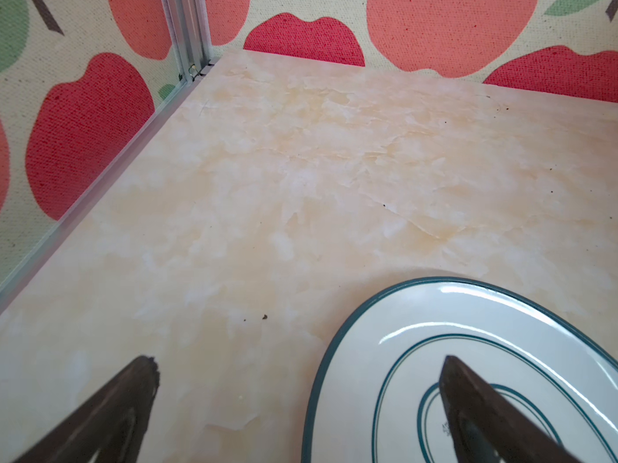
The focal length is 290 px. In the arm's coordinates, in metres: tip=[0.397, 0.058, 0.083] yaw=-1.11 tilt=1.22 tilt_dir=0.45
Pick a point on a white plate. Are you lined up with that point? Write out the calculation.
White plate: at (377, 424)
Where the gripper would land if it went straight down: (292, 418)
Error right in the picture ~ 0.042 m
Error up in the picture ~ -0.003 m
Picture right, in the arm's axes = (cos(yaw), sin(yaw)) = (cos(-1.11), sin(-1.11)) = (0.445, -0.896)
Picture up, in the arm's axes = (-sin(yaw), cos(yaw)) = (0.896, 0.445)
Move = error right * picture right + error up * picture up = 0.042 * (0.445, -0.896) + (-0.003) * (0.896, 0.445) = (0.016, -0.039) m
Goal = tip + move = (0.397, 0.058) + (0.016, -0.039) = (0.413, 0.019) m
Length of the move = sqrt(0.016**2 + (-0.039)**2) = 0.042 m
Lined up (within 0.02 m)? 0.042 >= 0.02, so no
